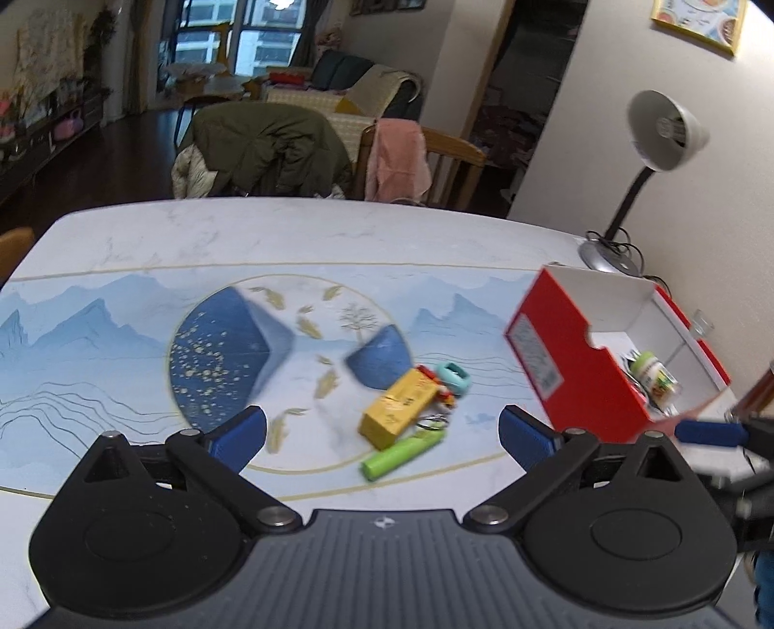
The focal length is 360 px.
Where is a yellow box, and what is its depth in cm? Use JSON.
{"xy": [382, 422], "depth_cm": 28.3}
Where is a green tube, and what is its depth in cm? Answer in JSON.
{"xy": [423, 440], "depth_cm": 29.9}
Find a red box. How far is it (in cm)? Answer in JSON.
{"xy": [576, 320], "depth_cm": 33.0}
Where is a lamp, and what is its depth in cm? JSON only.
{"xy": [667, 136], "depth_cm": 41.4}
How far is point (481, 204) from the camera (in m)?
2.883
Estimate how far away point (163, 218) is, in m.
0.471
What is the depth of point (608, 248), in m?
0.710
